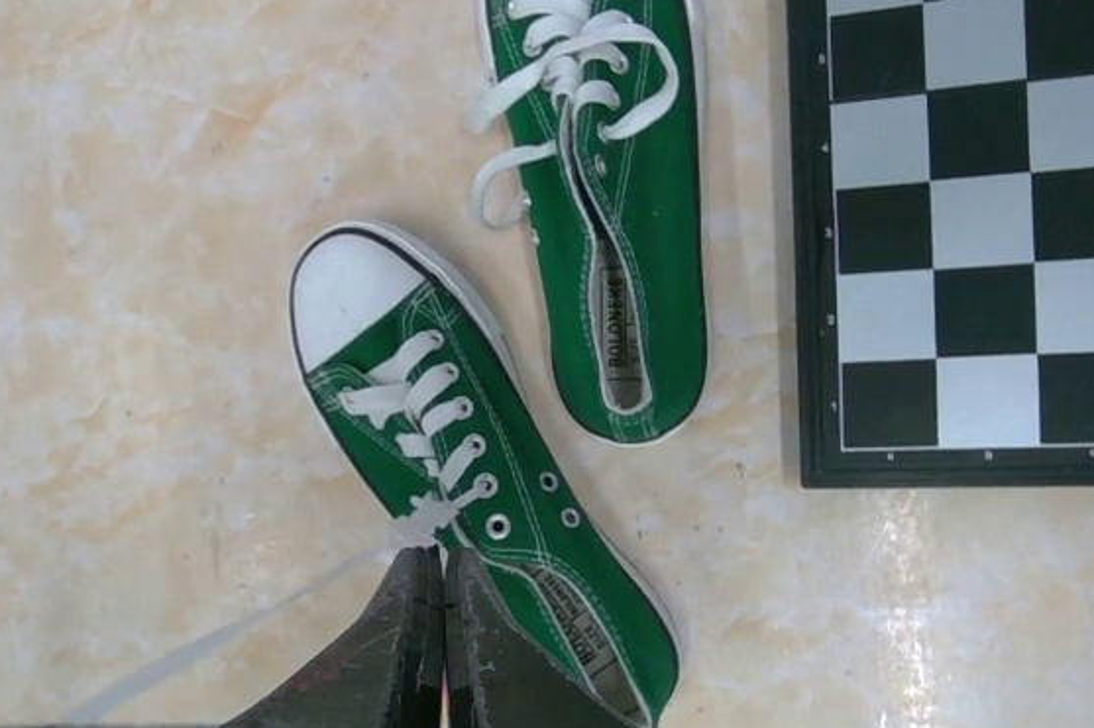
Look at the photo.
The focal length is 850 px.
If this image were split down the middle into two tiles, which tile would hold the white toe cap at (356, 279), right or left?
a. left b. right

a

Would someone who claims the white toe cap at (356, 279) lies left of the image centre be mistaken?
a. no b. yes

a

